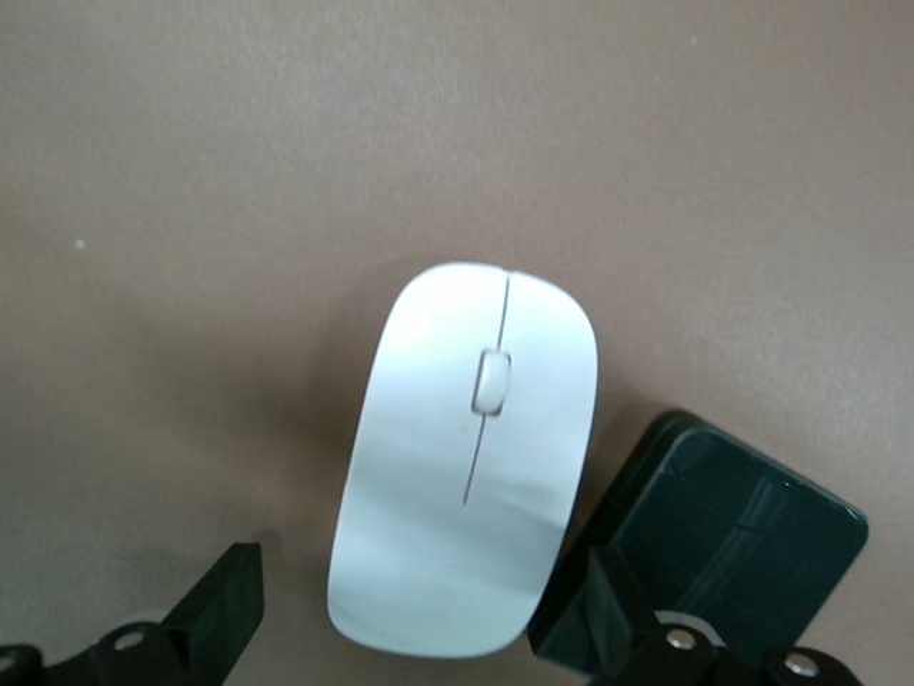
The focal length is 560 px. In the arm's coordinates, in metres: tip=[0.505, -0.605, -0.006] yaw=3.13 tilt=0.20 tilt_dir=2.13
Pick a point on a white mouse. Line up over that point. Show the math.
White mouse: pixel (464, 458)
Spot straight below the gripper: (426, 558)
Gap right in the image ≈ 0.010 m
Gap up in the image ≈ 0.040 m
Image right, in the arm's axes = (cos(yaw), sin(yaw)) = (cos(3.13), sin(3.13)) = (-1.000, 0.012)
Image up, in the arm's axes = (-sin(yaw), cos(yaw)) = (-0.012, -1.000)
Move = gap right × image right + gap up × image up = 0.010 × (-1.000, 0.012) + 0.040 × (-0.012, -1.000) = (-0.010, -0.040) m
Goal = tip + move = (0.505, -0.605) + (-0.010, -0.040) = (0.495, -0.645) m
Distance to move = √((-0.010)² + (-0.040)²) = 0.041 m
Lined up before moving (within 0.02 m)? 0.041 ≥ 0.02, so no
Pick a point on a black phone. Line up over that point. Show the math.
Black phone: pixel (729, 543)
Spot straight below the gripper: (426, 558)
Gap right in the image ≈ 0.085 m
Gap up in the image ≈ 0.007 m
Image right, in the arm's axes = (cos(yaw), sin(yaw)) = (cos(3.13), sin(3.13)) = (-1.000, 0.012)
Image up, in the arm's axes = (-sin(yaw), cos(yaw)) = (-0.012, -1.000)
Move = gap right × image right + gap up × image up = 0.085 × (-1.000, 0.012) + 0.007 × (-0.012, -1.000) = (-0.085, -0.006) m
Goal = tip + move = (0.505, -0.605) + (-0.085, -0.006) = (0.420, -0.611) m
Distance to move = √((-0.085)² + (-0.006)²) = 0.085 m
Lined up before moving (within 0.02 m)? 0.085 ≥ 0.02, so no
